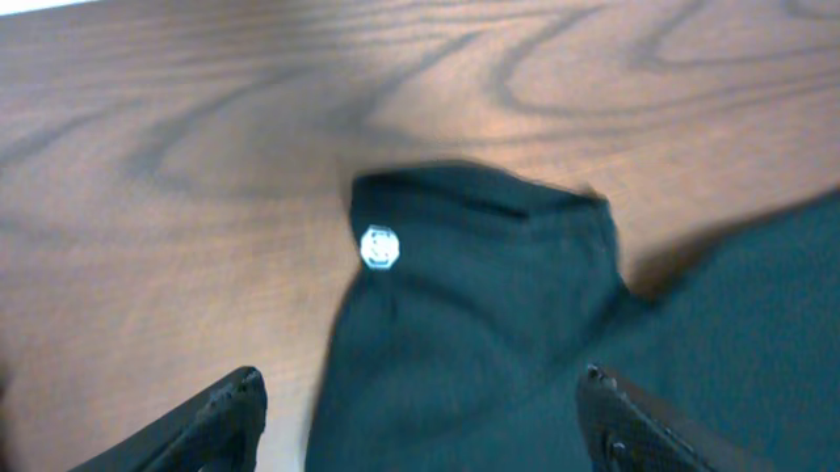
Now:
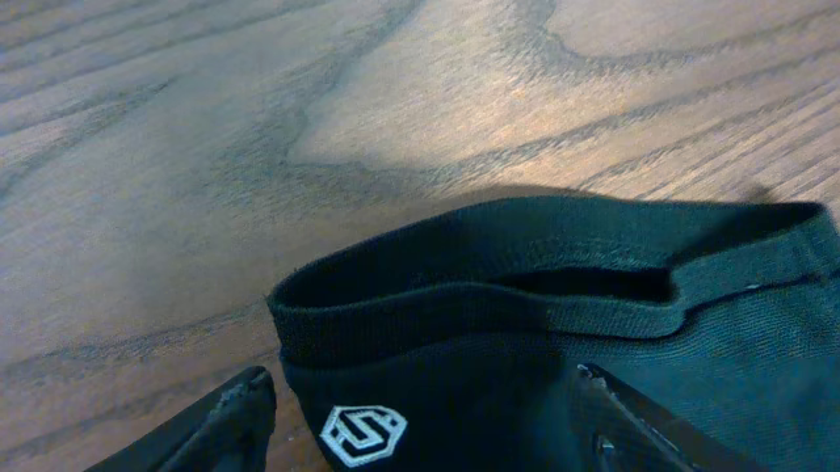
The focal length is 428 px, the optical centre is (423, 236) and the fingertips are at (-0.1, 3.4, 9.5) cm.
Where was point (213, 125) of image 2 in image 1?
[323, 98]
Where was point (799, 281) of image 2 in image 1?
[589, 232]
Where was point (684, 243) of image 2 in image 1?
[541, 203]
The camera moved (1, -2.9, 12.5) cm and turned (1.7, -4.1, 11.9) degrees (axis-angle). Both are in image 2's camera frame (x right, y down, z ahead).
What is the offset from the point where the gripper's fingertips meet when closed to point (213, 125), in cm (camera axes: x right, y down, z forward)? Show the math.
Same point in image 1: (323, 98)
Lens distortion: small
Without the rotation = (323, 98) rotated by (-1.7, 4.1, -11.9) degrees = (331, 134)
Shift in x = 331 - 213 = 118 px
Pixels from centre = 331 - 423 = -92 px
Depth = (focal length * move right - pixels from centre * move ahead) / shift = (428 * 1 - (-92) * 12.5) / 118 = (428 - (-1150)) / 118 = 1578 / 118 = 13.4 cm
Right of the camera = (x - centre x) * depth / focal length = (213 - 423) * 13.4 / 428 = -6.6 cm
Down from the camera = (y - centre y) * depth / focal length = (125 - 236) * 13.4 / 428 = -3.5 cm
From the fingertips = (right, down, depth) - fingertips = (-6.6, -3.5, 13.4) - (-0.1, 3.4, 9.5) = (-6.5, -6.9, 3.9) cm
Between the fingers? no
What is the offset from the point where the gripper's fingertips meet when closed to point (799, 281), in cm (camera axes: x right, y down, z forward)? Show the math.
Same point in image 1: (589, 232)
Lens distortion: small
Without the rotation = (589, 232) rotated by (-1.7, 4.1, -11.9) degrees = (622, 206)
Shift in x = 622 - 799 = -177 px
Pixels from centre = 622 - 423 = 199 px
Depth = (focal length * move right - pixels from centre * move ahead) / shift = (428 * 1 - 199 * 12.5) / (-177) = (428 - 2487.5) / (-177) = -2059.5 / (-177) = 11.6 cm
Right of the camera ≈ 10.4 cm
Down from the camera ≈ 1.2 cm
From the fingertips = (right, down, depth) - fingertips = (10.4, 1.2, 11.6) - (-0.1, 3.4, 9.5) = (10.5, -2.2, 2.1) cm
Between the fingers? no
